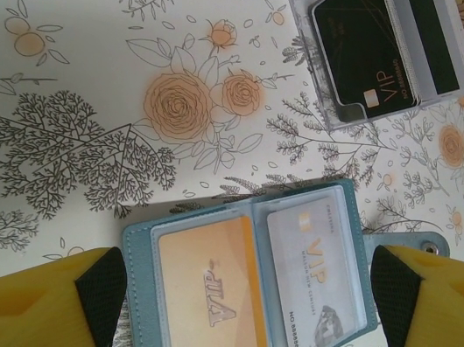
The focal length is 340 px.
Q1. Quick one: in the image, is the dark VIP card seen at (352, 19) right of the tan-yellow card seen at (207, 261) or left of it?
A1. right

Q2. Based on this camera view, which vertical direction (up or down) moves the gripper away from the dark VIP card seen at (352, 19)?
A2. down

Q3. With respect to the image's vertical axis, is the dark VIP card seen at (352, 19) displaced down or up from the tan-yellow card seen at (207, 261)?
A3. up

